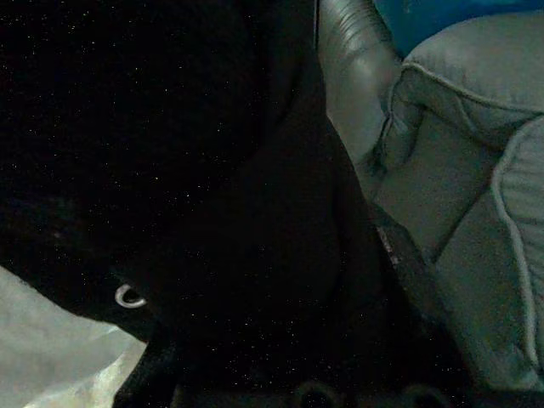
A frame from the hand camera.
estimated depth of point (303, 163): 5.9 cm
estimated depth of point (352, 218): 6.6 cm
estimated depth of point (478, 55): 35.6 cm
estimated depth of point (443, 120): 40.7 cm
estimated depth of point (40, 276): 6.8 cm
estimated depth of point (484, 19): 40.1 cm
